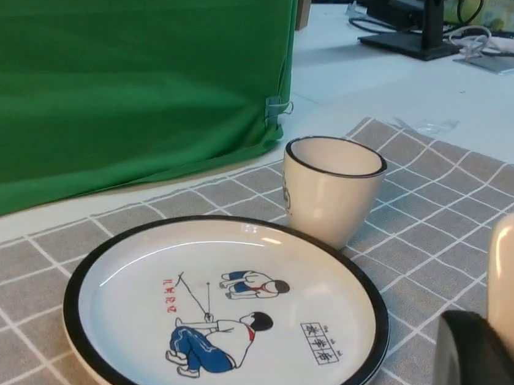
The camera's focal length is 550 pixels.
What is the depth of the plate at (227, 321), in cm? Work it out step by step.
Physical span ≈ 18.3 cm
Opposite edges: (64, 321), (388, 321)
Span in the image = 388 − 64 = 324 px
Distance from the camera = focal length × physical span / span in the image = 550 × 18.3 / 324 = 31.1 cm
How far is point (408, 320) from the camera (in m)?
0.377
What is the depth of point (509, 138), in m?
0.772
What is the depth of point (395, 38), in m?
1.248
